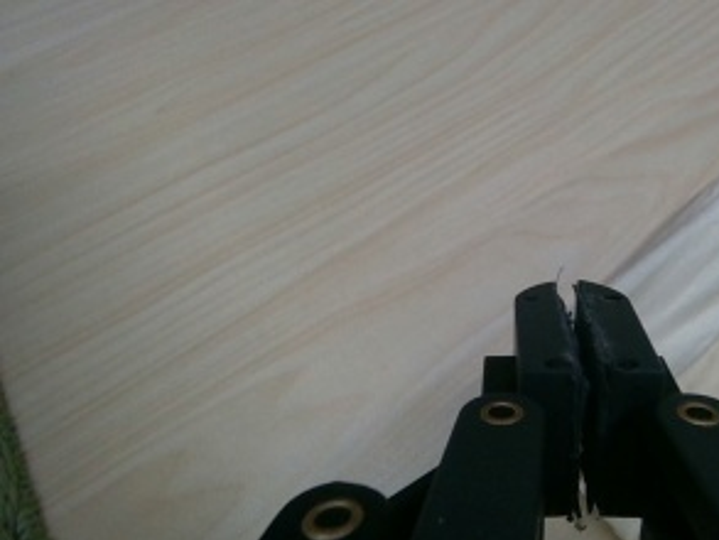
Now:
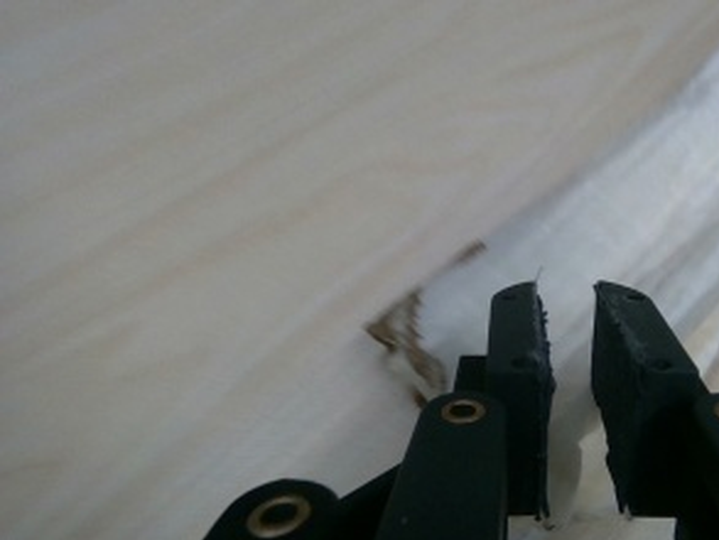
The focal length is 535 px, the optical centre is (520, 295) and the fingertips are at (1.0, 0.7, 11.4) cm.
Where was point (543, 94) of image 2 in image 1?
[656, 168]
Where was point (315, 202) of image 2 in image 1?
[451, 263]
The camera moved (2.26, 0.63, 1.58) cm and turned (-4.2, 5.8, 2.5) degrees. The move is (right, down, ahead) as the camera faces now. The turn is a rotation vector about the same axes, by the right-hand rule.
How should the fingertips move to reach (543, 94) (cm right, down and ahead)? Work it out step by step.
Same point in image 1: (656, 168)
Lens distortion: small
Corrected for the turn = (656, 168) rotated by (4.2, -5.8, -2.5) degrees = (595, 124)
Shift in x = 595 − 543 = 52 px
Pixels from centre = 595 − 520 = 75 px
Depth = (focal length × move right − pixels from centre × move ahead) / shift = (535 × 2.26 − 75 × 1.58) / 52 = (1209.1 − 118.5) / 52 = 1090.6 / 52 = 21.0 cm
Right of the camera = (x − centre x) × depth / focal length = (543 − 520) × 21.0 / 535 = 0.9 cm
Down from the camera = (y − centre y) × depth / focal length = (94 − 295) × 21.0 / 535 = -7.9 cm
From the fingertips = (right, down, depth) − fingertips = (0.9, -7.9, 21.0) − (1.0, 0.7, 11.4) = (-0.1, -8.6, 9.6) cm
Between the fingers? no
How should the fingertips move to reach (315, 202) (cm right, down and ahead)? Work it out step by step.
Same point in image 1: (451, 263)
Lens distortion: small
Corrected for the turn = (451, 263) rotated by (4.2, -5.8, -2.5) degrees = (392, 227)
Shift in x = 392 − 315 = 77 px
Pixels from centre = 392 − 520 = -128 px
Depth = (focal length × move right − pixels from centre × move ahead) / shift = (535 × 2.26 − (-128) × 1.58) / 77 = (1209.1 − (-202.24)) / 77 = 1411.34 / 77 = 18.3 cm
Right of the camera = (x − centre x) × depth / focal length = (315 − 520) × 18.3 / 535 = -7.0 cm
Down from the camera = (y − centre y) × depth / focal length = (202 − 295) × 18.3 / 535 = -3.2 cm
From the fingertips = (right, down, depth) − fingertips = (-7.0, -3.2, 18.3) − (1.0, 0.7, 11.4) = (-8.0, -3.9, 6.9) cm
Between the fingers? no
